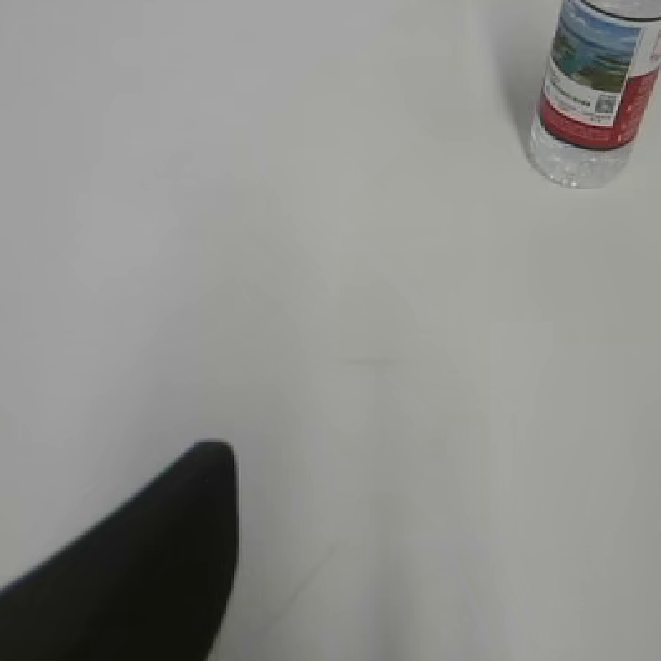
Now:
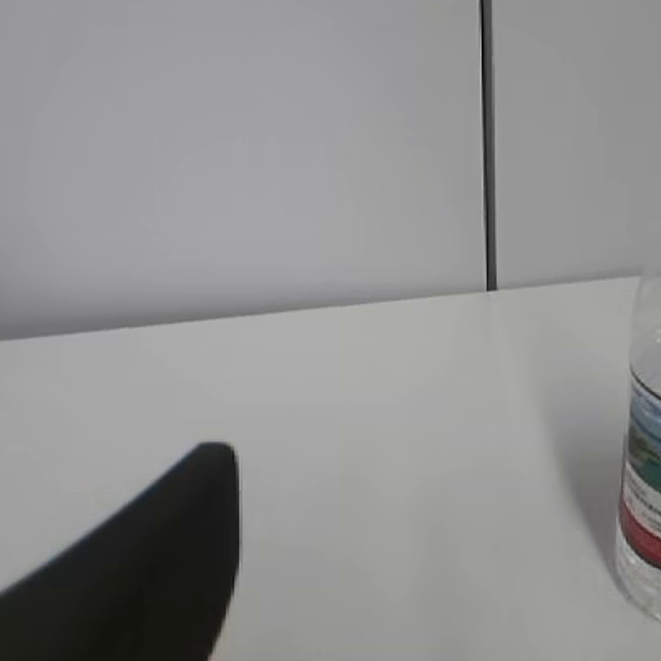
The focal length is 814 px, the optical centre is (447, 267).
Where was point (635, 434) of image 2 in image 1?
[560, 33]
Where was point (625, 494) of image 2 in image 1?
[545, 85]
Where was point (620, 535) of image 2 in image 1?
[536, 120]
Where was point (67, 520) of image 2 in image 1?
[97, 64]
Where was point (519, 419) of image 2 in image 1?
[472, 42]
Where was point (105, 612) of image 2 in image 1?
on the gripper
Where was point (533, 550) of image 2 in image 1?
[470, 131]
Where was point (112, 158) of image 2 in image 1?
out of view
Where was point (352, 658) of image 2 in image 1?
[328, 178]
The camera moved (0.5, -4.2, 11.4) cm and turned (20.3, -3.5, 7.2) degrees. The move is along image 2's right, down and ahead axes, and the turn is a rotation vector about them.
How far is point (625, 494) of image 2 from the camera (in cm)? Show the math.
Same point in image 1: (545, 85)
Lens distortion: small
Without the rotation = (545, 85) rotated by (-20.3, 3.5, -7.2) degrees = (589, 362)
Parallax in y = 362 - 494 = -132 px
Pixels from centre = 362 - 267 = 95 px
Depth = (focal length × move down - pixels from centre × move ahead) / parallax = (814 × (-4.2) - 95 × 11.4) / (-132) = (-3418.8 - 1083) / (-132) = -4501.8 / (-132) = 34.1 cm
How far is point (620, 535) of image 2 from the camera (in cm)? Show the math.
Same point in image 1: (536, 120)
Lens distortion: small
Without the rotation = (536, 120) rotated by (-20.3, 3.5, -7.2) degrees = (586, 397)
Parallax in y = 397 - 535 = -138 px
Pixels from centre = 397 - 267 = 130 px
Depth = (focal length × move down - pixels from centre × move ahead) / parallax = (814 × (-4.2) - 130 × 11.4) / (-138) = (-3418.8 - 1482) / (-138) = -4900.8 / (-138) = 35.5 cm
